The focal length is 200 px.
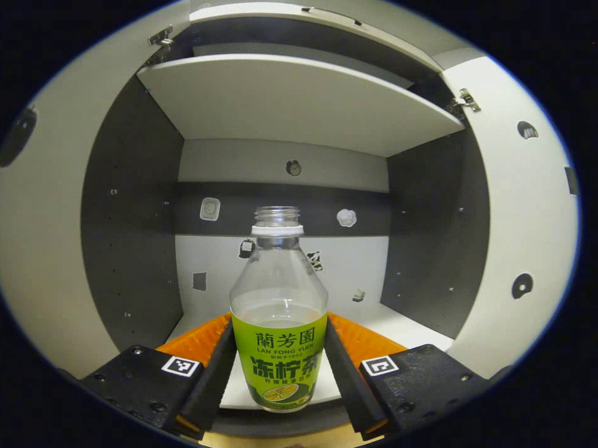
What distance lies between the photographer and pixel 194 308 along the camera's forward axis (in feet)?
1.117

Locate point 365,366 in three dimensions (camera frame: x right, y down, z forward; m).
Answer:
(0.032, 0.072, 0.063)

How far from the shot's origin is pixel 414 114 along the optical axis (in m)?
0.235

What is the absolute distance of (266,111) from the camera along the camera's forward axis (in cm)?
27.0

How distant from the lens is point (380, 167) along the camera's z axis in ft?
1.508

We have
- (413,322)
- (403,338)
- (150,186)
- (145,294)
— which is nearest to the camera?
(145,294)

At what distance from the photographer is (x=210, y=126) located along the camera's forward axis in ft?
0.984

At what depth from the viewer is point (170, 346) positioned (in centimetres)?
7.3

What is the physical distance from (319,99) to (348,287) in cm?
43.0

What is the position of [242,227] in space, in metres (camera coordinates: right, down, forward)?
(-0.108, 0.007, 0.366)

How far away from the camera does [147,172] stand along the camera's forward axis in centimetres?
21.0

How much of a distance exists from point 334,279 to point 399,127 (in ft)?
1.247

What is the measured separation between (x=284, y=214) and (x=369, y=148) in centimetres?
40.3

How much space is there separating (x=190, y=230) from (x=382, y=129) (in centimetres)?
42.6

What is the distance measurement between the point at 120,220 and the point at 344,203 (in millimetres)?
404

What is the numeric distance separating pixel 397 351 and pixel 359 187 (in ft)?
1.350

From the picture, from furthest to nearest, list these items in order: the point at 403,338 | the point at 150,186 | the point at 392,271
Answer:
the point at 392,271 > the point at 403,338 > the point at 150,186

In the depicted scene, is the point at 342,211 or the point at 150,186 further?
the point at 342,211

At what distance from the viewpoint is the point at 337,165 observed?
42.4 centimetres

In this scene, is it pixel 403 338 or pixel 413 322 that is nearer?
pixel 403 338

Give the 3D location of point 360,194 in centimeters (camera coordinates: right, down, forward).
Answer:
(14.2, -7.7, 43.8)

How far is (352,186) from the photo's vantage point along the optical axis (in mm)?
435

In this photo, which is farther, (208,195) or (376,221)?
(376,221)
